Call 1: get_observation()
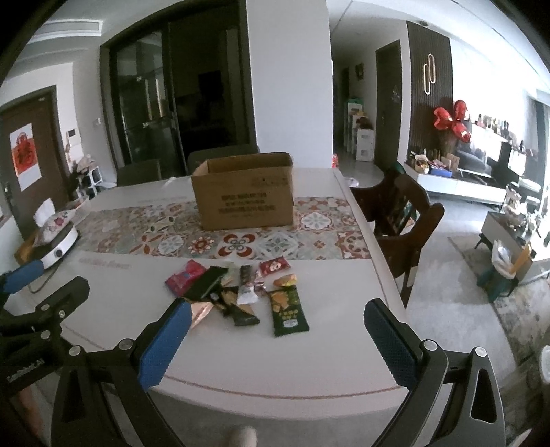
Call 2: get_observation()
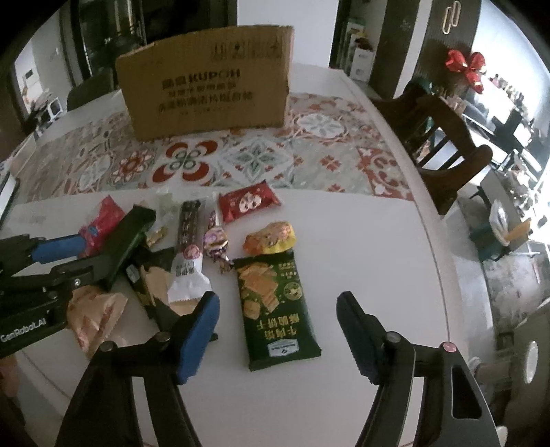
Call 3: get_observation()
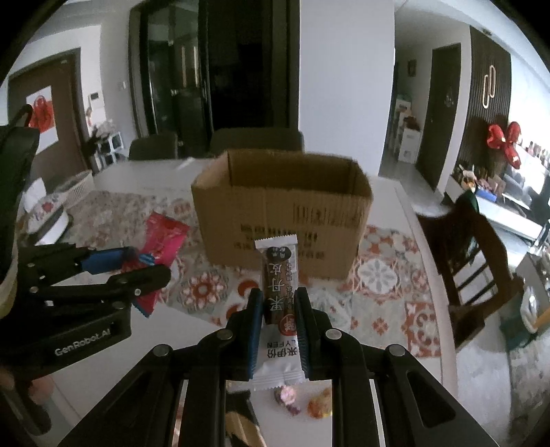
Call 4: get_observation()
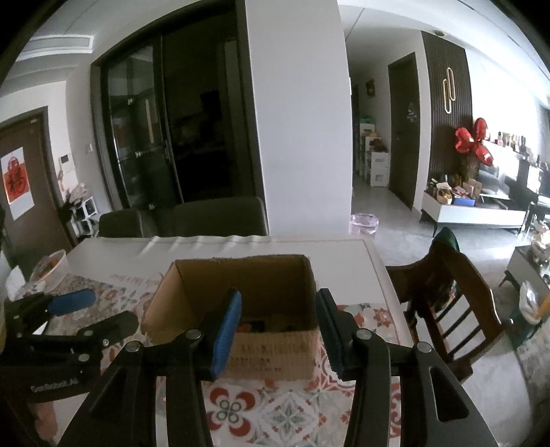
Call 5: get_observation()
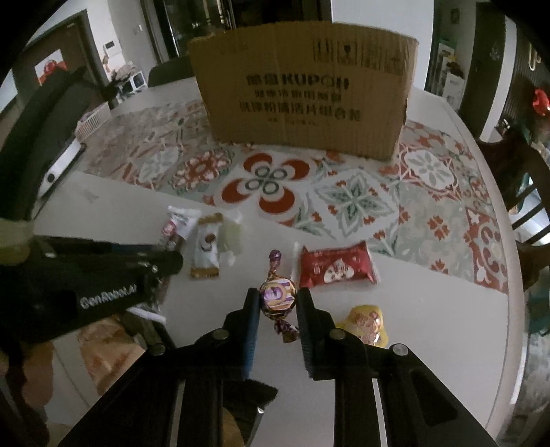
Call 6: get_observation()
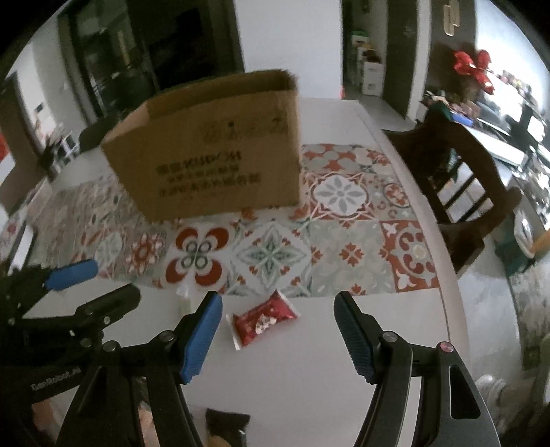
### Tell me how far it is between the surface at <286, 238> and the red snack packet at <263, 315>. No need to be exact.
Estimated: 10 centimetres.

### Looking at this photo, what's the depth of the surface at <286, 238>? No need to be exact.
It's 24 centimetres away.

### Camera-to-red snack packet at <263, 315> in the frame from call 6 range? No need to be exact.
That's 17 centimetres.

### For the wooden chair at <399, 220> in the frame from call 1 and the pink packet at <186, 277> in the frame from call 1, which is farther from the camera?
The wooden chair, it's more distant.

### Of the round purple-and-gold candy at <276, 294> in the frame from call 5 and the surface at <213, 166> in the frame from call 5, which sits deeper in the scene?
The surface at <213, 166> in the frame from call 5 is the farther one.

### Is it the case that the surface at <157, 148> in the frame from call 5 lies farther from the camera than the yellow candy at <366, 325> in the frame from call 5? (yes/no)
Yes.

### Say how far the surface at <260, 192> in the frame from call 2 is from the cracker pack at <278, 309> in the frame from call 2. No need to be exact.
It comes to 10 centimetres.

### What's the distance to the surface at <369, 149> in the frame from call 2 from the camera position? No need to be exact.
I'd say 26 centimetres.

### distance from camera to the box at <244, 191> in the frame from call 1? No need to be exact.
I'd say 45 centimetres.

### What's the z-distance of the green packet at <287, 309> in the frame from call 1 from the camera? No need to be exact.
Looks like 31 centimetres.

